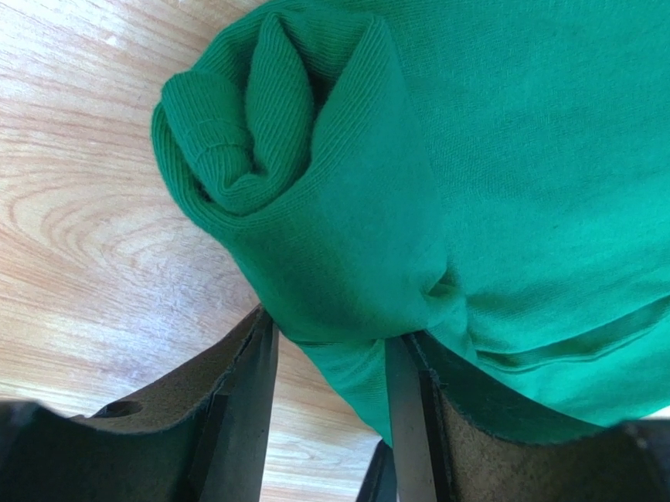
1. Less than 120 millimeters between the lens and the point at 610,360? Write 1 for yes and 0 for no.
0
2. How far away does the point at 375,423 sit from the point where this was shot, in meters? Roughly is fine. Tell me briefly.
The point at 375,423 lies at roughly 0.18 meters from the camera.
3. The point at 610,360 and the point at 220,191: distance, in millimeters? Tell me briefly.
The 3D distance between the point at 610,360 and the point at 220,191 comes to 171 millimeters.
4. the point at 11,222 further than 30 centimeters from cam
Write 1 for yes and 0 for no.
0
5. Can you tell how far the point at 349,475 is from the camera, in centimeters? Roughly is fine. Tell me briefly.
The point at 349,475 is at a depth of 25 centimeters.
